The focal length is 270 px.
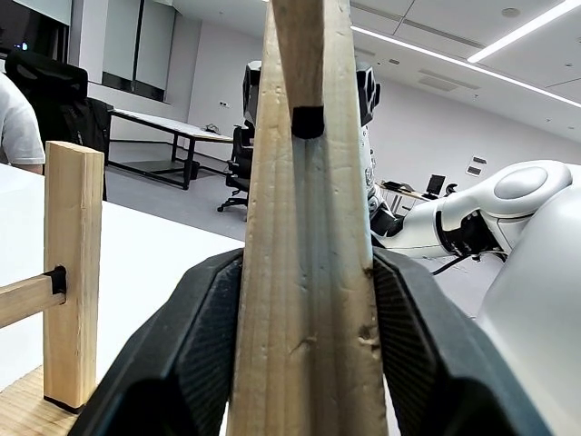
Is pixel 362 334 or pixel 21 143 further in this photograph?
pixel 21 143

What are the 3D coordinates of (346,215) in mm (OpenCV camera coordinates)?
(16, -6, 90)

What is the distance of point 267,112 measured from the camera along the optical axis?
0.107 metres

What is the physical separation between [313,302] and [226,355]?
0.028m

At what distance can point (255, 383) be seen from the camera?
73 millimetres

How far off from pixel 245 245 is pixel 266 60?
8.4cm

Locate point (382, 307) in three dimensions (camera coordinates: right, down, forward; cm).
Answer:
(2.4, 2.0, 7.7)

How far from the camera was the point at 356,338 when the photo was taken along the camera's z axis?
0.249ft

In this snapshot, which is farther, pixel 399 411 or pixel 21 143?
pixel 21 143

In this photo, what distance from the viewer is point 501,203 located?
0.282 meters

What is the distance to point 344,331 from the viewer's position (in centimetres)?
7.7

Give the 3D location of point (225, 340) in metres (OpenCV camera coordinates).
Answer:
(-0.019, 0.028, 0.073)

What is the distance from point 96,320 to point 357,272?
237mm

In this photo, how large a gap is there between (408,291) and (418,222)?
0.322m

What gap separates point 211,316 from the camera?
0.066 metres

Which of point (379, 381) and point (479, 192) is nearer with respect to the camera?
point (379, 381)

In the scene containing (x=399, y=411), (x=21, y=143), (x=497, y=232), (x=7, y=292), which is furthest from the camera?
(x=21, y=143)

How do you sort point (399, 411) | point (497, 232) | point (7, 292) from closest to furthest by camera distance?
point (399, 411)
point (7, 292)
point (497, 232)

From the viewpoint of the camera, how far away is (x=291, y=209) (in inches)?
3.57

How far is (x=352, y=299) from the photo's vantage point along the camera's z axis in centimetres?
8.0

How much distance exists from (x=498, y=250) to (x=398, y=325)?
0.323m

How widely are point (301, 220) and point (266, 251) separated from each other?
1.5cm

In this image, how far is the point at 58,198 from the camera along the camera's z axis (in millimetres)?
184
